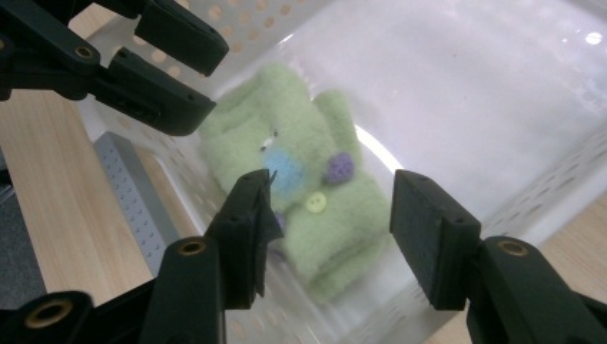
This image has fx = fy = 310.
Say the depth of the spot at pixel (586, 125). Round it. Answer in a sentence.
The spot at pixel (586, 125) sits 17 centimetres from the camera.
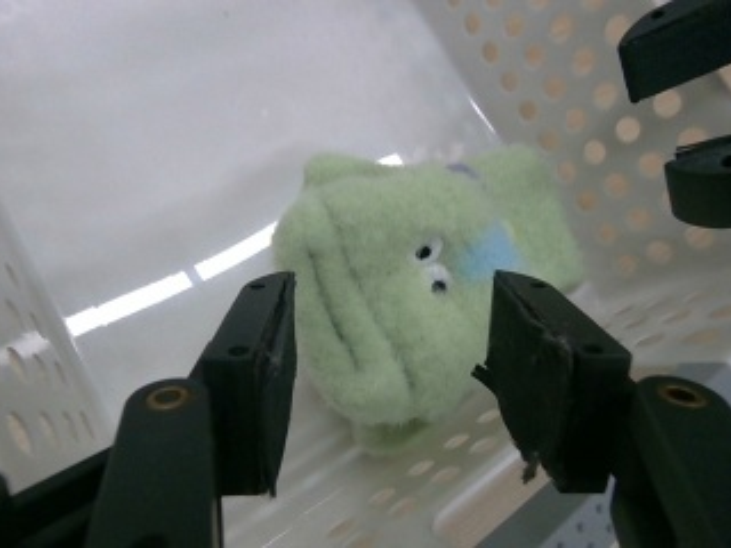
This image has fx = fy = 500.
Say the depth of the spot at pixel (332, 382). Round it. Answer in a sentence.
The spot at pixel (332, 382) sits 13 centimetres from the camera.
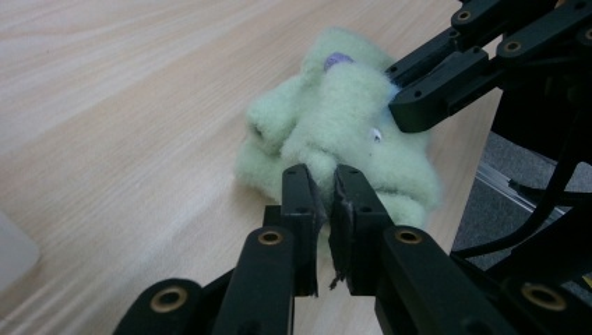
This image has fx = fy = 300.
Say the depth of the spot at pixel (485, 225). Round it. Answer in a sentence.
The spot at pixel (485, 225) sits 101 centimetres from the camera.
